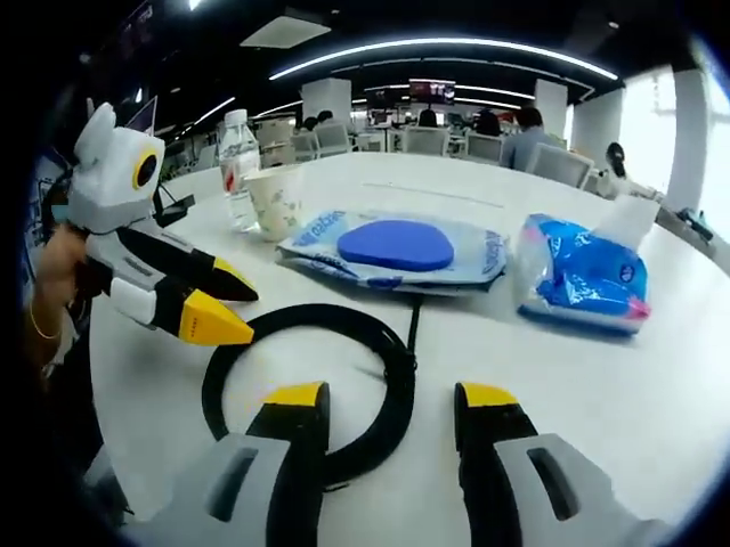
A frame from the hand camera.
farther from camera (the spot at (299,443) vs the spot at (435,377)) - the spot at (435,377)
distance between the spot at (435,377) and the spot at (428,147) - 2.70 metres
camera-to-spot at (330,311) distance - 0.17 metres
depth of the spot at (387,81) - 4.16 metres
the spot at (428,147) camera distance - 2.34 metres
the spot at (366,136) z-depth - 3.33 metres
